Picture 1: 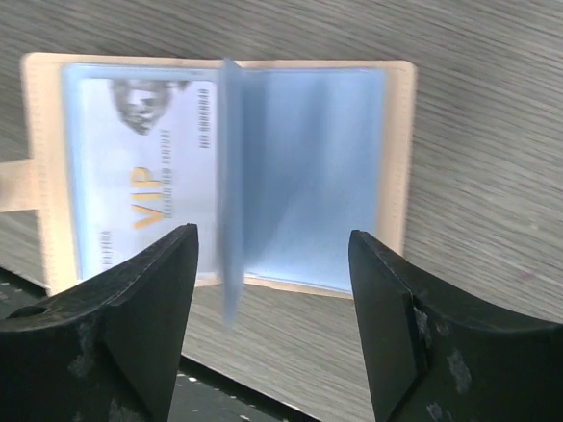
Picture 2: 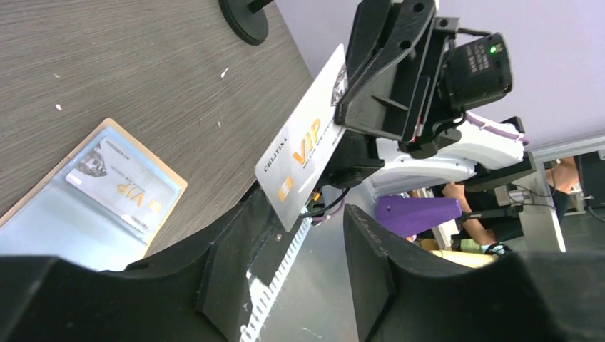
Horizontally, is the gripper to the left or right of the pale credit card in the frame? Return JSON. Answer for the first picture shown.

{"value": "right"}

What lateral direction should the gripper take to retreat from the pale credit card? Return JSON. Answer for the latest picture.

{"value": "right"}

